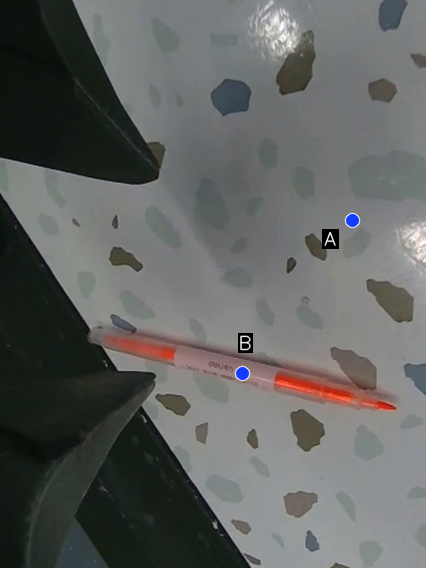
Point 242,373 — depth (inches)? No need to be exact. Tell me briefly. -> The scene depth at point 242,373 is 8 inches.
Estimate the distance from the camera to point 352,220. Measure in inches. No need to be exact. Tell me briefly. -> Judging by eye, point 352,220 is 6 inches from the camera.
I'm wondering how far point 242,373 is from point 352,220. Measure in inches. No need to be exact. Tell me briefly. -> Between point 352,220 and point 242,373, the distance is 3 inches.
